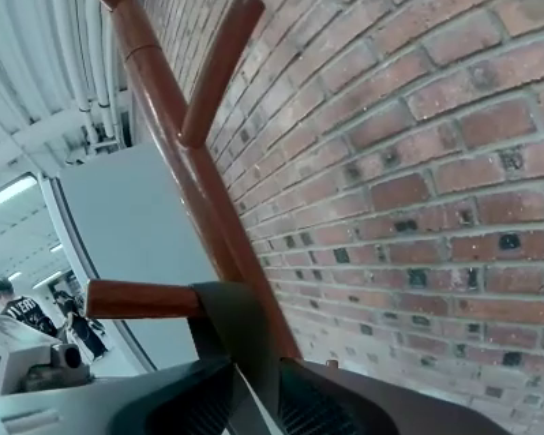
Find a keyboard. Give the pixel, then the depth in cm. I don't see any keyboard in this image.
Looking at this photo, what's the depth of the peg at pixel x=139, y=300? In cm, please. Looks like 8.9cm.
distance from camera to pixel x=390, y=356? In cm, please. Pixel x=390, y=356 sits about 44.4cm away.
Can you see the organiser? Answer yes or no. No.
